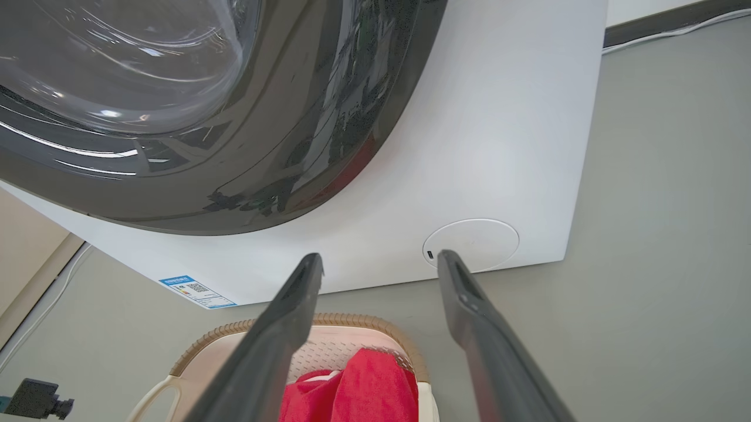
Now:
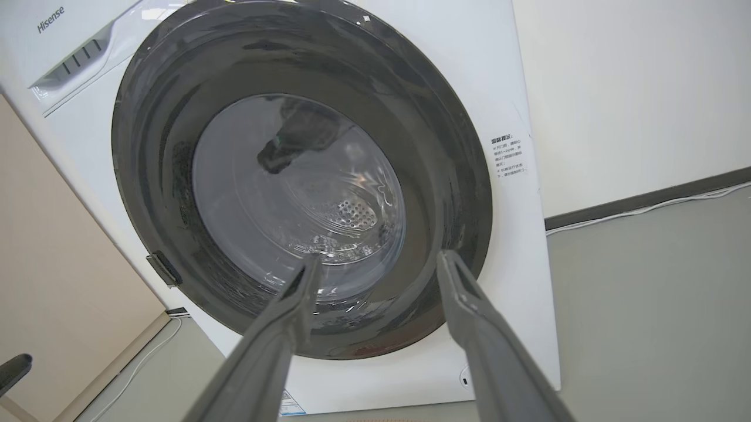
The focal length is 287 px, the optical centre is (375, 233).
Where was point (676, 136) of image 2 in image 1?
out of view
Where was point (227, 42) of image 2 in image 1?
out of view
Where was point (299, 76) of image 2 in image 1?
out of view
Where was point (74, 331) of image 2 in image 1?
out of view
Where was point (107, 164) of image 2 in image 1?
out of view
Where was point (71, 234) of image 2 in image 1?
out of view
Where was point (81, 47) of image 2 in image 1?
out of view
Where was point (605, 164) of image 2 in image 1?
out of view
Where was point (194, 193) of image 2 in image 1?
out of view
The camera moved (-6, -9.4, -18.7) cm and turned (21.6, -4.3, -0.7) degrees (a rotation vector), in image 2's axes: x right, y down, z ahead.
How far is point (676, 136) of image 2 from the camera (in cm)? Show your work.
In image 1: out of view, so can't triangulate
Estimated depth ≈ 78.9 cm
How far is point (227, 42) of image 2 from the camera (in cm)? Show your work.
In image 1: out of view, so can't triangulate
Estimated depth ≈ 28.1 cm
